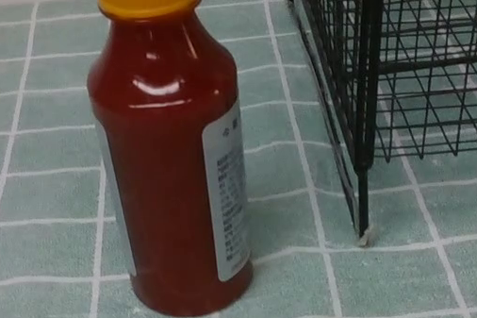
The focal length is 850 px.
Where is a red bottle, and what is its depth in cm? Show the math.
Pixel: (172, 149)
Edge pixels: (97, 123), (240, 113)
Apparent size = sqrt((240 - 97)**2 + (123 - 113)**2) = 143 px
Actual size ~ 4.6 cm
Depth = focal length * actual size / apparent size = 850 * 4.6 / 143 = 27.3 cm
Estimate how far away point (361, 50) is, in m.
0.297
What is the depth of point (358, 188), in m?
0.339
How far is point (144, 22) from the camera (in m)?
0.247
